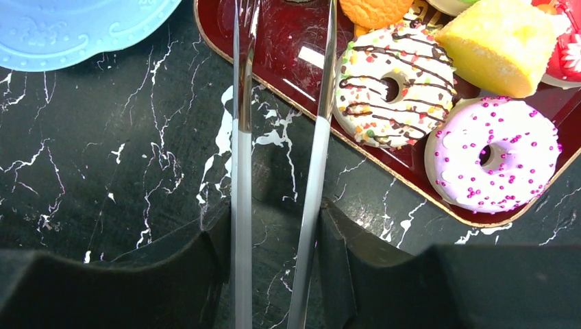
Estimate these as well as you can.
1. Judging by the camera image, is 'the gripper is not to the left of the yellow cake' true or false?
False
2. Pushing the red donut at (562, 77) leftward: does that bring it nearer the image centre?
Yes
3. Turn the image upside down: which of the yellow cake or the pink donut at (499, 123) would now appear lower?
The yellow cake
